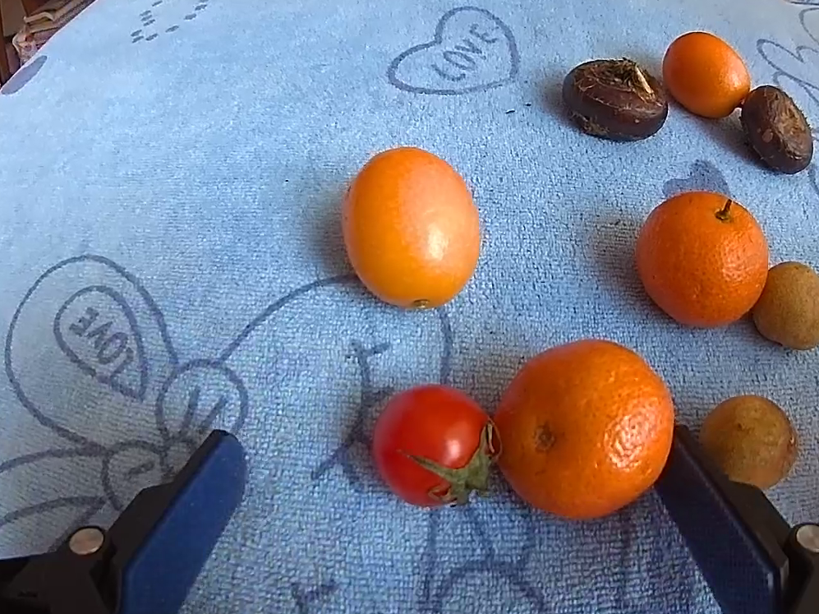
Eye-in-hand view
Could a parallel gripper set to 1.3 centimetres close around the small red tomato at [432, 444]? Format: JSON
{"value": false}
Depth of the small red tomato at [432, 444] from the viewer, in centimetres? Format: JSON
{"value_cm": 9.6}
